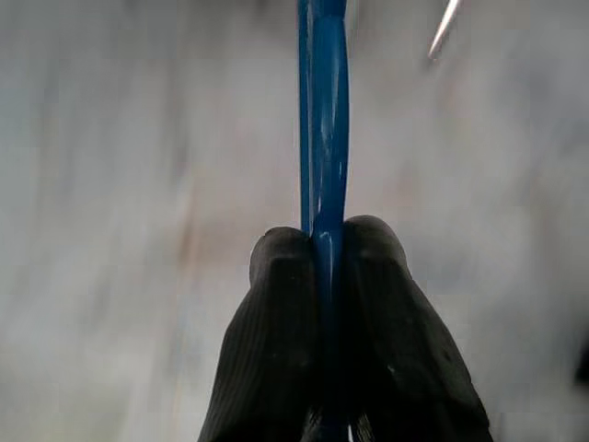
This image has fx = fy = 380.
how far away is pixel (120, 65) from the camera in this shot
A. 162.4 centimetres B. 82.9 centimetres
B. 82.9 centimetres
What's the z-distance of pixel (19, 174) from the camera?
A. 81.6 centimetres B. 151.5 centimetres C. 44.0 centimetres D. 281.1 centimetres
A. 81.6 centimetres
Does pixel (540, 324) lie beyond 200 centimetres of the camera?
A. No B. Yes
A. No
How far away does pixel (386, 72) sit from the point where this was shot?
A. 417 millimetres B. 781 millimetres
B. 781 millimetres
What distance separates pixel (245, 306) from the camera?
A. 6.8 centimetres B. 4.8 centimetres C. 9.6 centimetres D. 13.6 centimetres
A. 6.8 centimetres
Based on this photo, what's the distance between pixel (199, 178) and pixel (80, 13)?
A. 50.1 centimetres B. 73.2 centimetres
A. 50.1 centimetres
